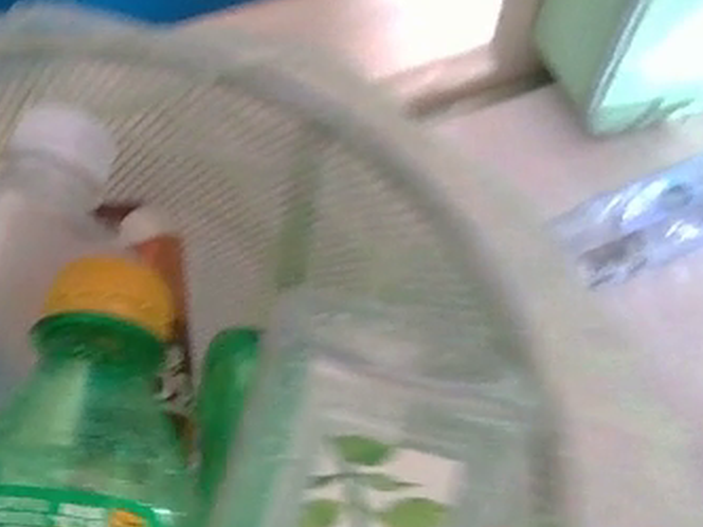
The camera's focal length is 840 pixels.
In this image, which is closer: the spot at x=145, y=1 or the spot at x=521, y=371? -> The spot at x=521, y=371
Would the spot at x=485, y=356 be more than 90 mm from the camera in this shot? -> Yes
The spot at x=602, y=515: less than 100 mm from camera? -> No
Please compare the spot at x=422, y=174 and the spot at x=223, y=303 and say which is nearer to the camera. -> The spot at x=422, y=174
Estimate how far from the lens the spot at x=250, y=492 is. -> 178 mm
What's the spatial distance between the spot at x=521, y=371 and the spot at x=223, y=303? -> 129 mm
